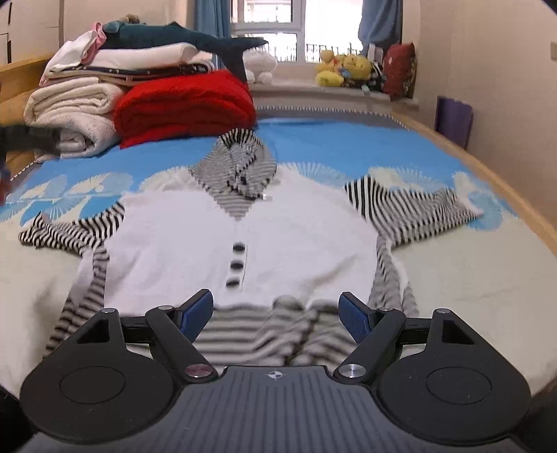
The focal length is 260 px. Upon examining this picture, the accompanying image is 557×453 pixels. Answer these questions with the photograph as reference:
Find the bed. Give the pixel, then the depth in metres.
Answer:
(487, 279), 0.346 metres

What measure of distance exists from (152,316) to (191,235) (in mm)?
370

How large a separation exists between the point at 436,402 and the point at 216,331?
0.922 feet

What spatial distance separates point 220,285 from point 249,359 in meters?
0.118

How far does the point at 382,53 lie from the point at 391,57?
1.134 ft

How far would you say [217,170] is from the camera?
2.094ft

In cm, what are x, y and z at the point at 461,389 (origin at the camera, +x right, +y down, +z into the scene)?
(4.3, 3.7, 4.2)

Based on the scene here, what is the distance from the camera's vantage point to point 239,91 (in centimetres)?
89.2

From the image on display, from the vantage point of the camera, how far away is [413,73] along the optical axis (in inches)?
44.04

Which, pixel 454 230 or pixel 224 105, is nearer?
pixel 454 230

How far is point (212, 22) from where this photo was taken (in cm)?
136.4

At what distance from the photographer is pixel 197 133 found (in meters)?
0.910

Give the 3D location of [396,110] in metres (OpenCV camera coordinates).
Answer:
(0.689, -0.715, 1.285)

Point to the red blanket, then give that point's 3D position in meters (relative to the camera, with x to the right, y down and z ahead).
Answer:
[184,101], at (-0.334, -0.473, 0.807)

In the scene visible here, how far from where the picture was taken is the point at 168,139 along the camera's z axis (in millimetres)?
914

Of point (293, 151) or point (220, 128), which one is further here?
point (220, 128)

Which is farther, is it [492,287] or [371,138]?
[371,138]

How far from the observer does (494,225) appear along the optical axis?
47.2 cm

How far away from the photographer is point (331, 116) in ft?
3.879

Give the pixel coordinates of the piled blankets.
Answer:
(69, 104)
